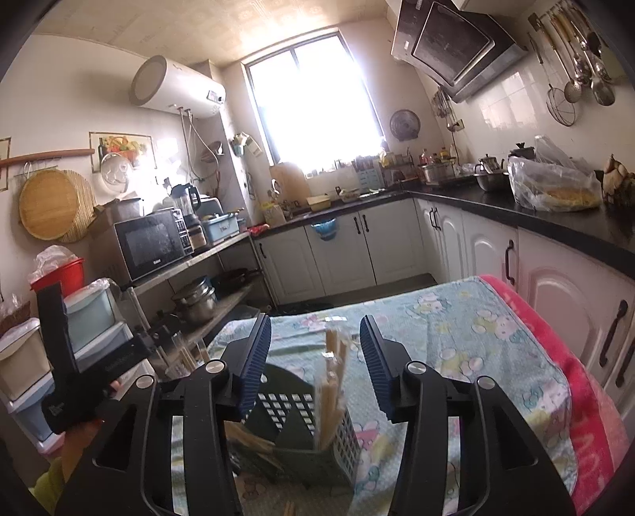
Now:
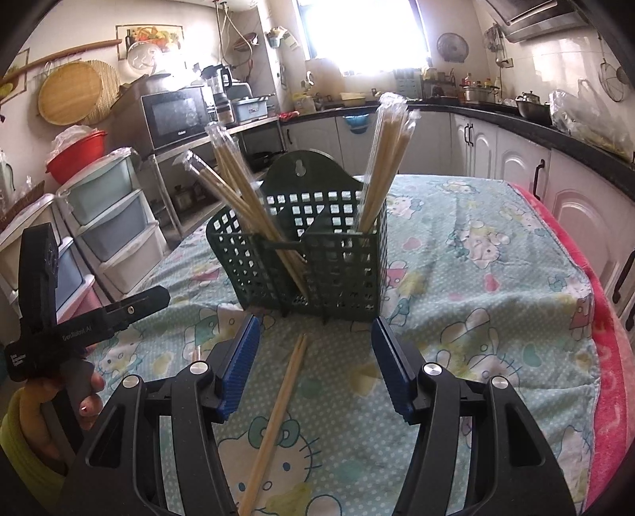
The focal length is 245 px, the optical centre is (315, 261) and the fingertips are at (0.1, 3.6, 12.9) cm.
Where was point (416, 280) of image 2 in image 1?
[386, 444]
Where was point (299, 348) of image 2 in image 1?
[288, 512]
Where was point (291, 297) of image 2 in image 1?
[275, 472]
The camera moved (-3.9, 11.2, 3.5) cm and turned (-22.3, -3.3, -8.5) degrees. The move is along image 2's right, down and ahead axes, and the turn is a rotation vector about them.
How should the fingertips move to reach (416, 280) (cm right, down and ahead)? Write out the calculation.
Same point in image 1: (386, 444)
Lens distortion: too large to triangulate
Depth by eye ≈ 26.3 cm
Right of the camera ≈ 11.6 cm
Down from the camera ≈ 2.2 cm
From the fingertips = (right, down, depth) - fingertips = (11.6, 2.2, 26.3) - (0.1, 3.6, 12.9) = (11.5, -1.4, 13.4) cm
Between the fingers? no
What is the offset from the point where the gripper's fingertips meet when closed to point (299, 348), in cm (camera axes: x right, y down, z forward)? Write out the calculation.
Same point in image 1: (288, 512)
Lens distortion: too large to triangulate
Depth by eye ≈ 22.5 cm
Right of the camera ≈ -1.5 cm
Down from the camera ≈ 8.4 cm
From the fingertips = (right, down, depth) - fingertips = (-1.5, 8.4, 22.5) - (0.1, 3.6, 12.9) = (-1.6, 4.8, 9.6) cm
Between the fingers? no
